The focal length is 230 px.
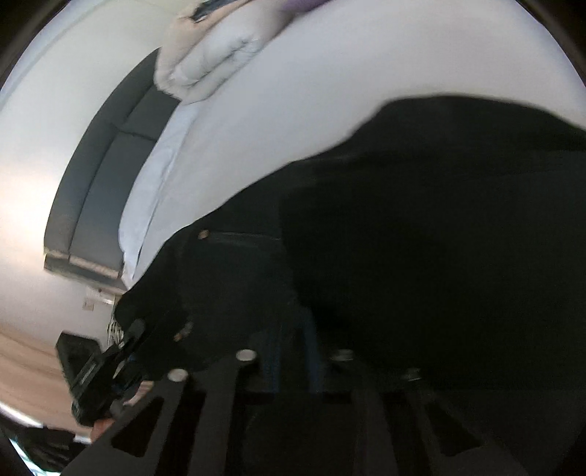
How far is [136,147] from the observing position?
42.51 inches

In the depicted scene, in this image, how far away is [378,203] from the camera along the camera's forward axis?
121 mm

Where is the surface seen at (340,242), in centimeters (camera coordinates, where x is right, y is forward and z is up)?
(2.6, 13.1, 0.5)

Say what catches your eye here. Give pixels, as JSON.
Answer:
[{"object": "dark headboard", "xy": [99, 175]}]

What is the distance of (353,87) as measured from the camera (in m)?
0.172

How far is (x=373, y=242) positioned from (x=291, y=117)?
0.189 m

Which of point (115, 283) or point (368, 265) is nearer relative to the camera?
point (368, 265)

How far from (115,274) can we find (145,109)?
1126mm

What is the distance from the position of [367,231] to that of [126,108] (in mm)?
1764

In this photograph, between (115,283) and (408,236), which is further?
(115,283)

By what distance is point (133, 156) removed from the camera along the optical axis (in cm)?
108.2

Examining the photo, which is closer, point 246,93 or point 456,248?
point 456,248

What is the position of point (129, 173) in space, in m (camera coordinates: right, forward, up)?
(-1.063, 1.088, 0.508)

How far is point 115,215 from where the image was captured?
107.4 cm

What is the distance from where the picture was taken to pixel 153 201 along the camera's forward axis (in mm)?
835

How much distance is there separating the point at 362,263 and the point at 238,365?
81 mm

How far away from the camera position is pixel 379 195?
12.2 cm

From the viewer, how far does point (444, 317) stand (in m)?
0.083
